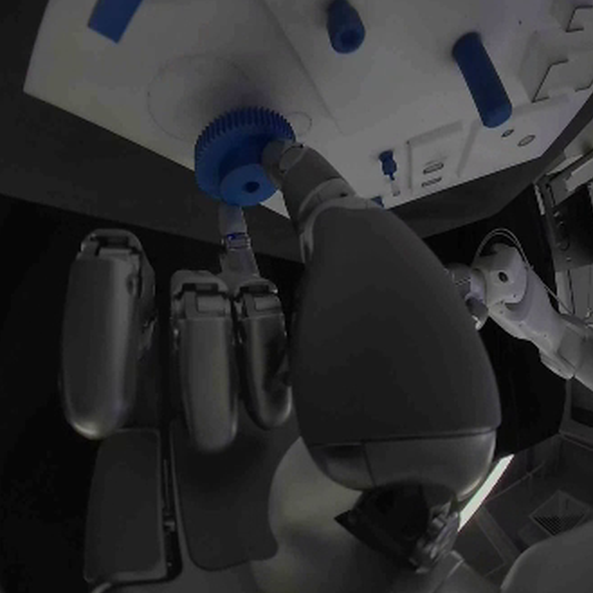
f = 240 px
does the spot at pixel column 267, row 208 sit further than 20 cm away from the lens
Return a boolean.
True
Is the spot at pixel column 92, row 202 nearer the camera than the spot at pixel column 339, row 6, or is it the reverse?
The spot at pixel column 339, row 6.
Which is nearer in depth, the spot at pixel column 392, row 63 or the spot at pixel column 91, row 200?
The spot at pixel column 392, row 63.
